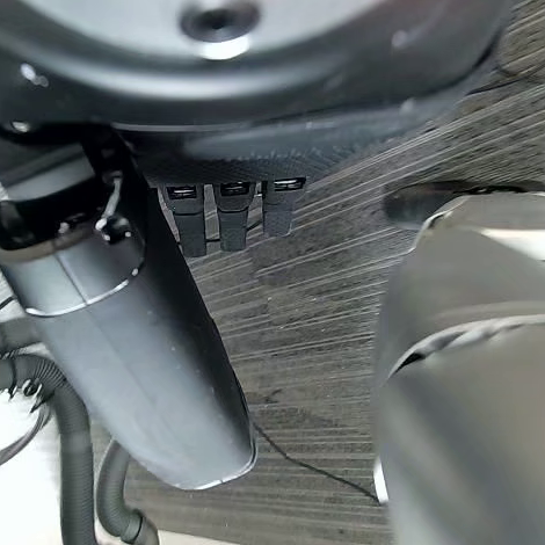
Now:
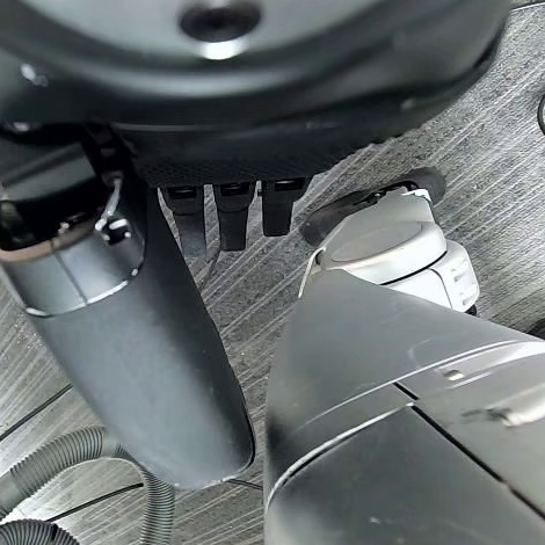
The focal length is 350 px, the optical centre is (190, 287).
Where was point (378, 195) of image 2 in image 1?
[484, 190]
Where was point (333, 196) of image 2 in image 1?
[432, 178]
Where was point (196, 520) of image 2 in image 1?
hidden
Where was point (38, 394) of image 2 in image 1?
hidden
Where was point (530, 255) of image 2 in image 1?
out of view
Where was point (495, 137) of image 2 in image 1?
out of view
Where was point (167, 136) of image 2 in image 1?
on the gripper
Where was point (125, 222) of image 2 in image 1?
on the gripper
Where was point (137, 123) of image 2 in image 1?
on the gripper
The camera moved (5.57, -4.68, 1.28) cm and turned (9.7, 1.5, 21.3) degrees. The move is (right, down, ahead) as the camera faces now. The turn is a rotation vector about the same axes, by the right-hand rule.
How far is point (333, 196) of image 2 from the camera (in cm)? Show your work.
Match in image 1: (432, 178)
Lens distortion: small
Without the rotation = (432, 178) rotated by (-9.7, -1.5, -21.3) degrees = (365, 168)
Shift in x = 365 - 333 = 32 px
Pixels from centre = 365 - 190 = 175 px
Depth = (focal length · move right - pixels from centre · move ahead) / shift = (350 · 5.57 - 175 · 1.28) / 32 = (1949.5 - 224) / 32 = 1725.5 / 32 = 53.9 cm
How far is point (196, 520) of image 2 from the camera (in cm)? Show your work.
Match in image 1: hidden, so can't triangulate
Depth by eye ≈ 80.8 cm
